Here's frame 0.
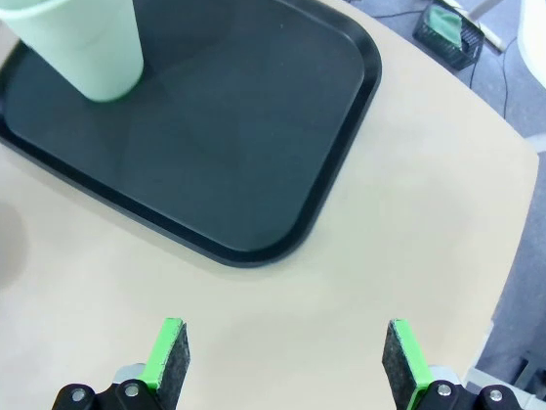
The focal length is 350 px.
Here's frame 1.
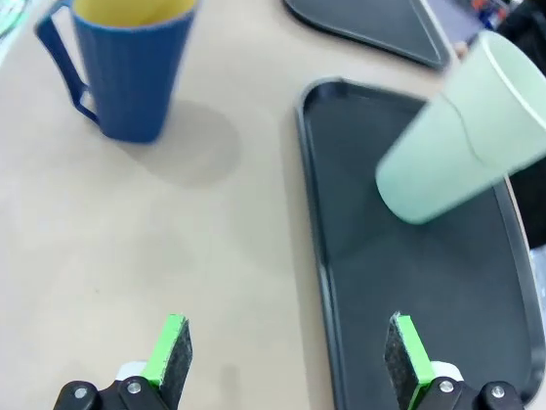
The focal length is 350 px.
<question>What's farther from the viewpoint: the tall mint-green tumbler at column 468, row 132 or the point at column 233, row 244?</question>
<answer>the point at column 233, row 244</answer>
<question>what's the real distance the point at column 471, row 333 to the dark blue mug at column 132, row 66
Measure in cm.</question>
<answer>33.8 centimeters</answer>
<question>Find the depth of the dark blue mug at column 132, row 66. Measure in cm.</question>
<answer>17.8 centimeters</answer>
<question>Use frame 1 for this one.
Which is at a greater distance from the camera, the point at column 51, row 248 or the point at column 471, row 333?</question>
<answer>the point at column 471, row 333</answer>
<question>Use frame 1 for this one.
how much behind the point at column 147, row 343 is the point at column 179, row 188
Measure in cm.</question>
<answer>5.2 centimeters</answer>
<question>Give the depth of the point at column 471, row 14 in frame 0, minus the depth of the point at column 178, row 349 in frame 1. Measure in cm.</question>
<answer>128.2 centimeters</answer>
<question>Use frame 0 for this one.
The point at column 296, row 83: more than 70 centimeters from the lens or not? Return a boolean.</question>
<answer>false</answer>
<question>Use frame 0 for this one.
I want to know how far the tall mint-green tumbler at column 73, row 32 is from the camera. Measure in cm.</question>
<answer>16.3 centimeters</answer>
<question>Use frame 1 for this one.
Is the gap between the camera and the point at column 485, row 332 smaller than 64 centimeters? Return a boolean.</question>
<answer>true</answer>
